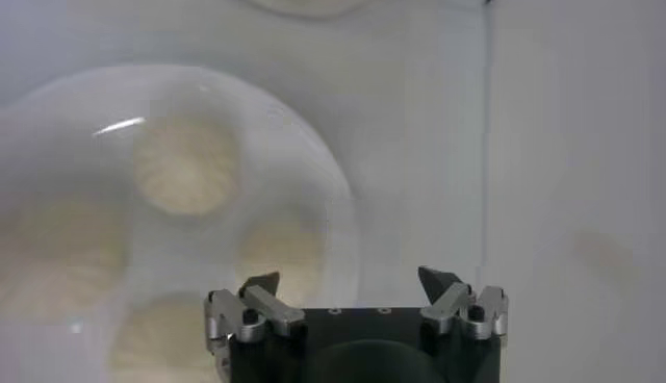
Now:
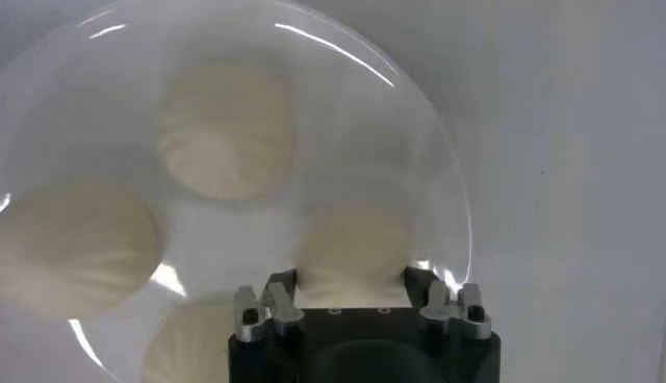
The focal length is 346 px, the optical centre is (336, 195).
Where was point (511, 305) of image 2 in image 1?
[386, 290]
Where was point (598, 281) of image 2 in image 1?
[437, 270]
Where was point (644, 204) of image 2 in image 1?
[457, 218]
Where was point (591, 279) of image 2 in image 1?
[433, 269]
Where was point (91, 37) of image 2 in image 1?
[76, 91]
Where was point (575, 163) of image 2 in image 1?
[416, 192]
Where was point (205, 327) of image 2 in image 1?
[162, 321]
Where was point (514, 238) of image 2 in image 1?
[384, 243]
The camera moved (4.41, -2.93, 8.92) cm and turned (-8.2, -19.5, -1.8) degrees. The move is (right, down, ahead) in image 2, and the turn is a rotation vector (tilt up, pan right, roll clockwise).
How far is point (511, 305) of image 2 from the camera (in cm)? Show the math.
Same point in image 1: (386, 290)
Lens distortion: small
Corrected for the turn = (386, 290) rotated by (8.2, 19.5, 1.8) degrees = (512, 249)
Shift in y = 249 - 305 = -56 px
Pixels from centre = 249 - 195 = 54 px
Depth = (focal length * move down - pixels from centre * move ahead) / shift = (346 * (-2.93) - 54 * 8.92) / (-56) = (-1013.78 - 481.68) / (-56) = -1495.46 / (-56) = 26.7 cm
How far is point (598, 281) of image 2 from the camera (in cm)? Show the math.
Same point in image 1: (437, 270)
Lens distortion: small
Corrected for the turn = (437, 270) rotated by (8.2, 19.5, 1.8) degrees = (579, 233)
Shift in y = 233 - 281 = -48 px
Pixels from centre = 233 - 195 = 38 px
Depth = (focal length * move down - pixels from centre * move ahead) / shift = (346 * (-2.93) - 38 * 8.92) / (-48) = (-1013.78 - 338.96) / (-48) = -1352.74 / (-48) = 28.2 cm
